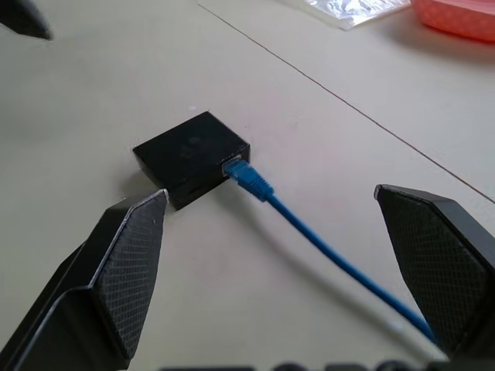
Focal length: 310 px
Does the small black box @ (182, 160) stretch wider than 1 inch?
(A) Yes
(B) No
A
